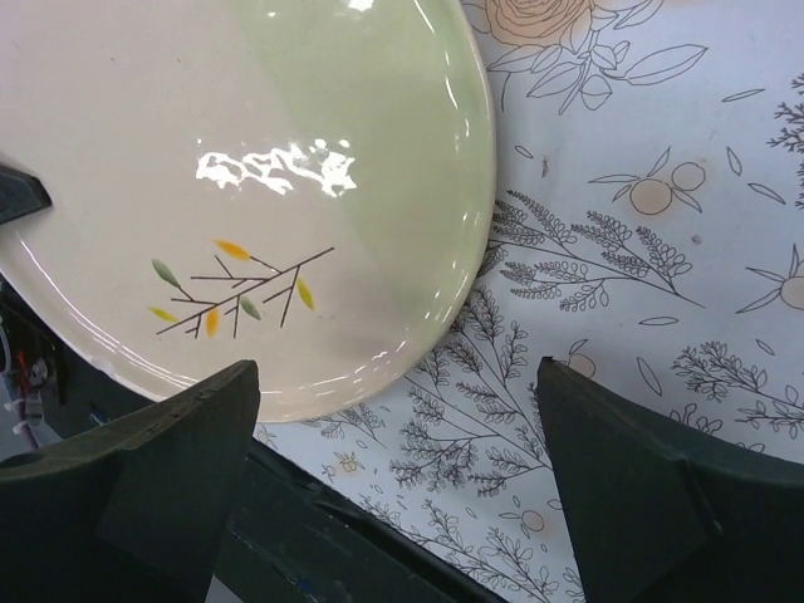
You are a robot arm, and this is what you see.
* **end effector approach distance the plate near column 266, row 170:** 0.073 m
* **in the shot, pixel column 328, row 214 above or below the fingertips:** Above
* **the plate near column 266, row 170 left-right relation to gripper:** Left
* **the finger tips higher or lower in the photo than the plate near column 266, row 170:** Lower
